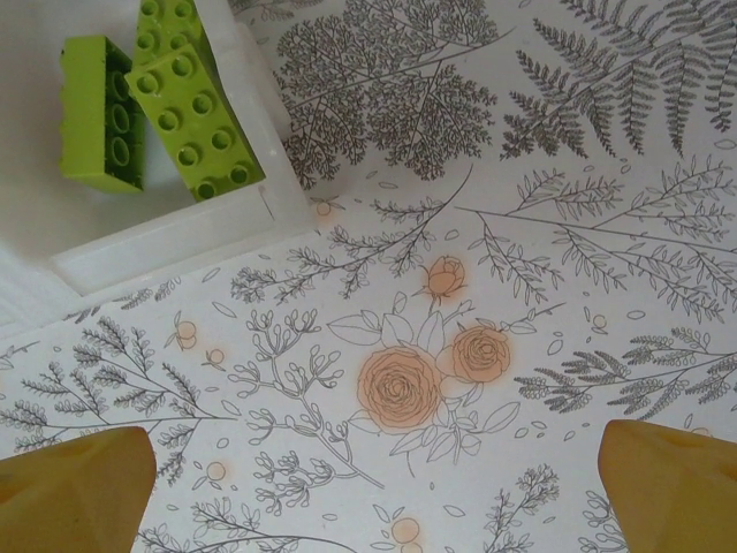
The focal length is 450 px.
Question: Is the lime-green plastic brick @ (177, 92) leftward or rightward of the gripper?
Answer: Measured against the claw, the lime-green plastic brick @ (177, 92) lies left.

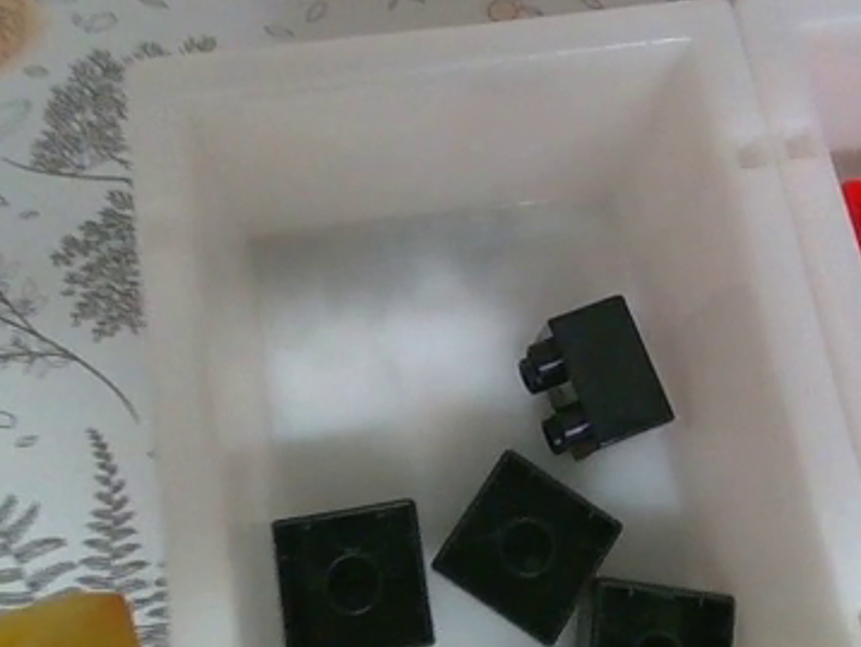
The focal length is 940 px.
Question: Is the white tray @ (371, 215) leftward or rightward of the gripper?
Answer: Measured against the claw, the white tray @ (371, 215) lies left.

